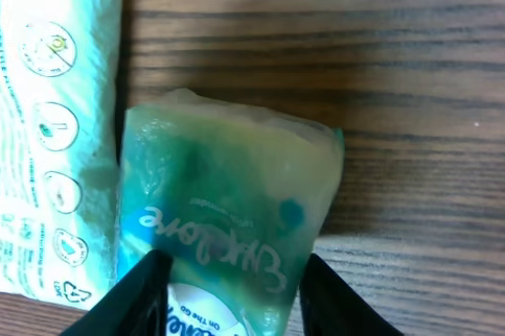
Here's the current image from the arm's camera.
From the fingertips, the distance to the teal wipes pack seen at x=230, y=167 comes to 3.4 cm.
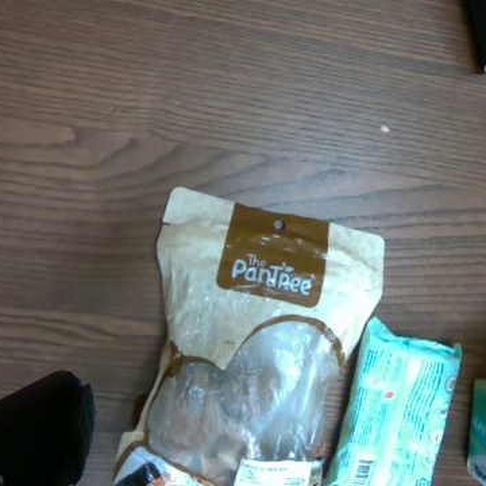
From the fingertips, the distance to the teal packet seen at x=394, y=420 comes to 24.1 cm.
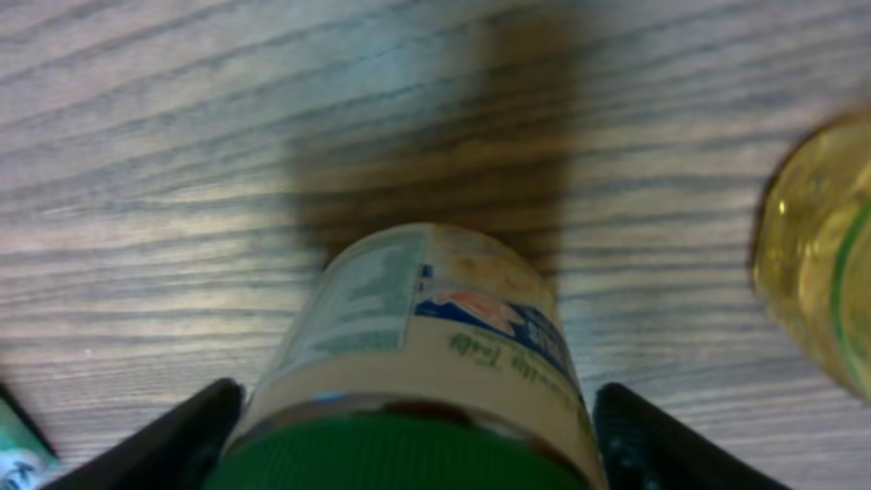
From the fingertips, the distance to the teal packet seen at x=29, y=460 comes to 18.1 cm.
